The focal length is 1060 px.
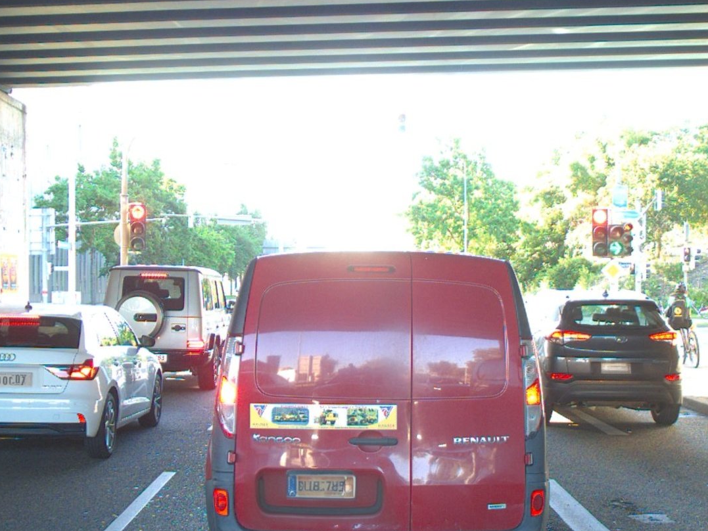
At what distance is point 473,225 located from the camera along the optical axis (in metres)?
72.8

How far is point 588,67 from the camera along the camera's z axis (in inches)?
732

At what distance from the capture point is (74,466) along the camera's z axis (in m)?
9.60

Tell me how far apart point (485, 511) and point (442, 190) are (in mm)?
68066

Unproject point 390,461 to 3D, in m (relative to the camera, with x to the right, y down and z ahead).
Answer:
(0.18, 0.89, 5.03)

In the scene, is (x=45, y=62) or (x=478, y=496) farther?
(x=45, y=62)

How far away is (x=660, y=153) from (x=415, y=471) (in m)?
68.1

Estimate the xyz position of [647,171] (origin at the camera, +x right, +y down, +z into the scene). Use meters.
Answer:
(18.94, -5.78, 68.24)

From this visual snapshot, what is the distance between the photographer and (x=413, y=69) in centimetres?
1901

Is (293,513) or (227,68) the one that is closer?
(293,513)

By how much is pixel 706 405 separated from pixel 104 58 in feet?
35.3

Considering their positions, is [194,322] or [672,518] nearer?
[672,518]

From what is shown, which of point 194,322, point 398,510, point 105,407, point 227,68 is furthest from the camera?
point 227,68

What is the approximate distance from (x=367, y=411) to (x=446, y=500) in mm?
554

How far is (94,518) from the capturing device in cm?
750

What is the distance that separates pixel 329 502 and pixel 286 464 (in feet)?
0.87

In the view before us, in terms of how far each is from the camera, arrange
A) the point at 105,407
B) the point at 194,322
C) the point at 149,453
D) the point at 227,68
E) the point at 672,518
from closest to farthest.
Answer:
the point at 672,518 < the point at 105,407 < the point at 149,453 < the point at 194,322 < the point at 227,68

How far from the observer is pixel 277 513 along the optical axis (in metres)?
5.01

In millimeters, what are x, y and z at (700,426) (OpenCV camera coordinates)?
(4345, 1915, 13135)

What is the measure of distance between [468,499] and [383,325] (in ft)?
2.92

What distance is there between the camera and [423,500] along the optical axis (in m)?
5.02

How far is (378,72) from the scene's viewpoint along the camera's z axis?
62.6 ft

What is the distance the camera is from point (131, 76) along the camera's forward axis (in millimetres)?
19714
